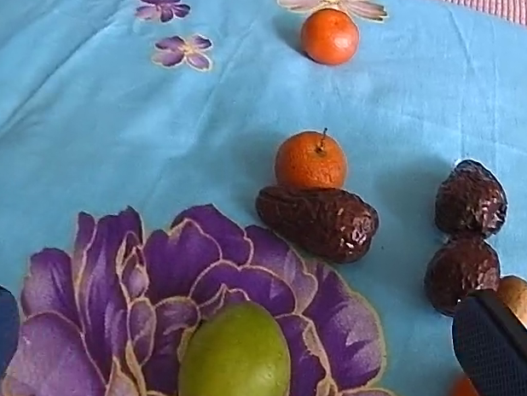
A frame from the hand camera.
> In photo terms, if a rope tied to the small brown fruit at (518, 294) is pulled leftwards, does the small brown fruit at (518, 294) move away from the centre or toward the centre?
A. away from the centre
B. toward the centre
B. toward the centre
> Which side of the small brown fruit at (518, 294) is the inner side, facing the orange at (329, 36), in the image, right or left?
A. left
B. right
A. left
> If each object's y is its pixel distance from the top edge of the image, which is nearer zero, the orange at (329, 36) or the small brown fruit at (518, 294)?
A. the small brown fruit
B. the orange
B. the orange
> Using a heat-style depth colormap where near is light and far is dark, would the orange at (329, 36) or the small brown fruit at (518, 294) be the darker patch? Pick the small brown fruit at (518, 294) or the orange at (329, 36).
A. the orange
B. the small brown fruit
A. the orange
